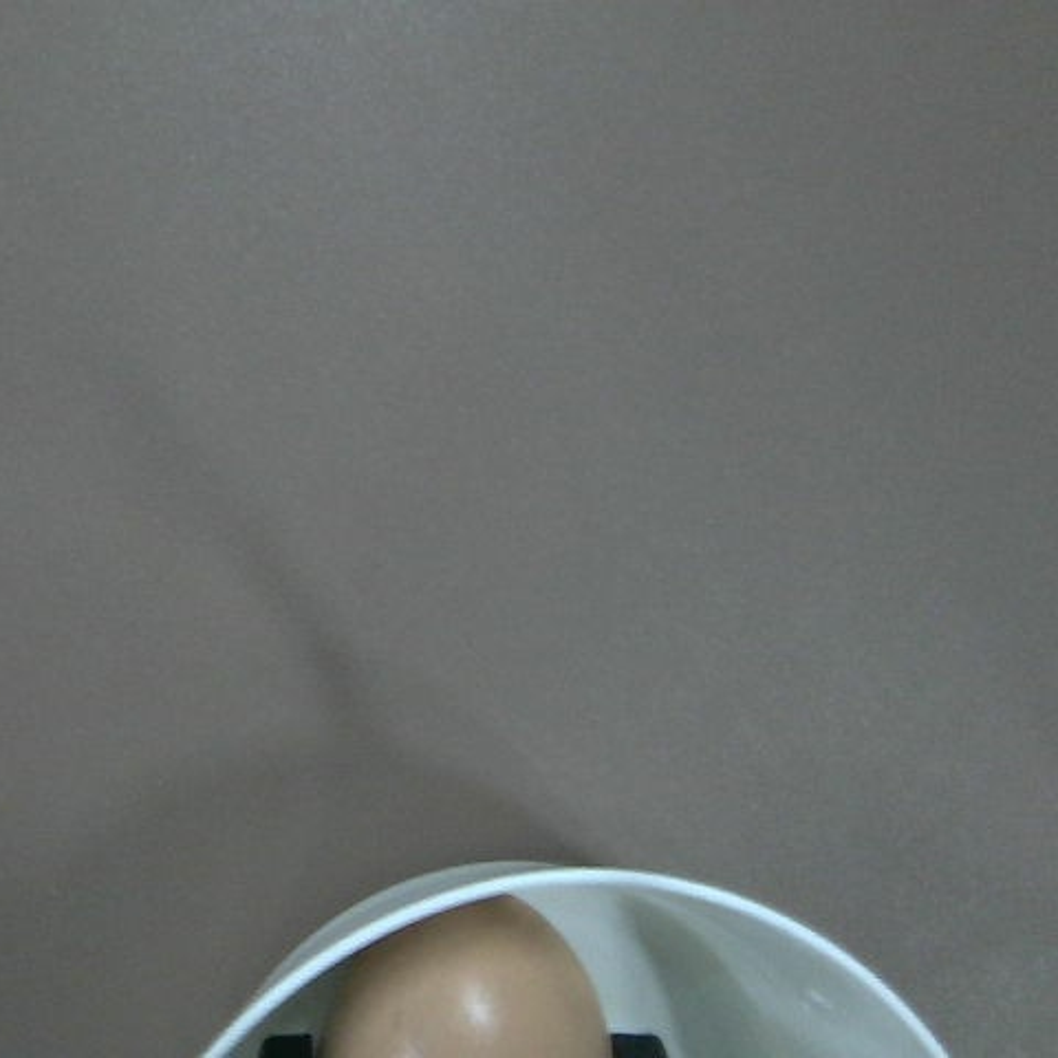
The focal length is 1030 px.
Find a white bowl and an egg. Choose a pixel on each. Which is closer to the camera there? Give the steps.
White bowl: at (693, 964), depth ≈ 16.3 cm
Egg: at (479, 979), depth ≈ 14.2 cm
Depths: 14.2 < 16.3
Closer: egg
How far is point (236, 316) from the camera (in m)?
0.17
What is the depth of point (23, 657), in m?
0.16
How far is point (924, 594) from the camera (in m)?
0.18
